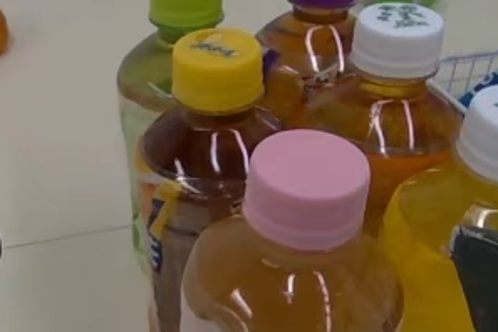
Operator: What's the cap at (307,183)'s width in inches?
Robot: 1.1in
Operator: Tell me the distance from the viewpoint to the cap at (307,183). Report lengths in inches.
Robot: 6.2in
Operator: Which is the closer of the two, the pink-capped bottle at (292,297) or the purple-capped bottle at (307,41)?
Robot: The pink-capped bottle
